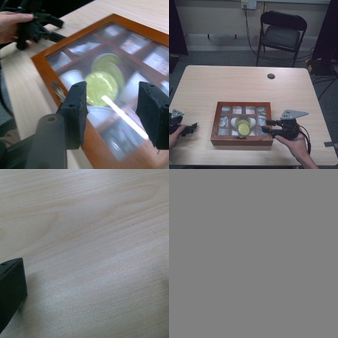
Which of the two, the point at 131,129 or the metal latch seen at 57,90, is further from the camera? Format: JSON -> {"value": "metal latch seen at 57,90"}
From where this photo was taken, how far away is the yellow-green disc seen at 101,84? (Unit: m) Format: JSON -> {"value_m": 0.216}
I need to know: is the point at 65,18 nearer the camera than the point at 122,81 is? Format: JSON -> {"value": false}
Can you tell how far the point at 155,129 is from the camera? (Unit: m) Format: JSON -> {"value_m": 0.075}
